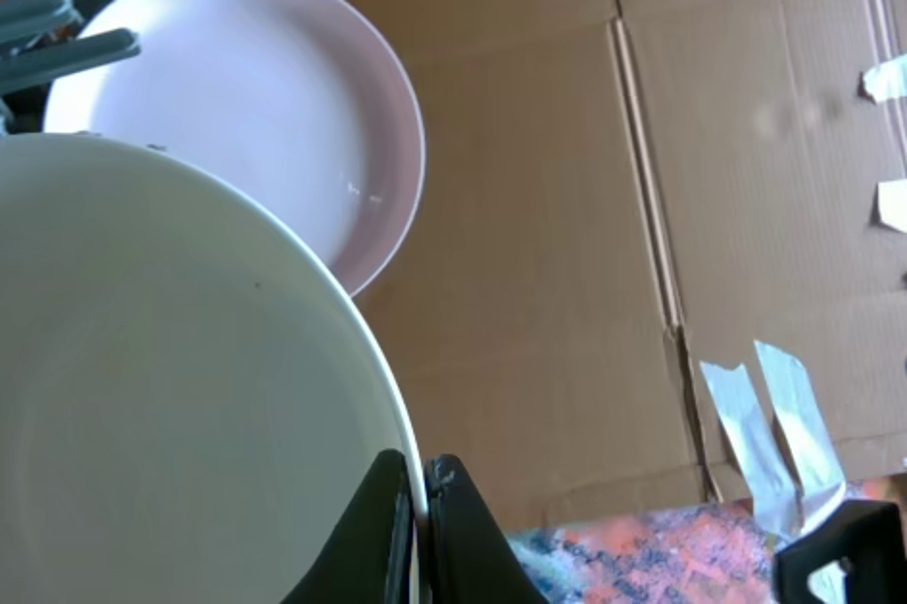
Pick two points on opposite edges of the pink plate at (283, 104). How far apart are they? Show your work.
Physical size: about 17.6 cm
Opposite edges: (99, 13), (421, 186)
Size in the image = sqrt((421 - 99)^2 + (186 - 13)^2) = 366 px
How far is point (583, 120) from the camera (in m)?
0.76
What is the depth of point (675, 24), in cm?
74.3
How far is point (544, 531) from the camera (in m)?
0.79
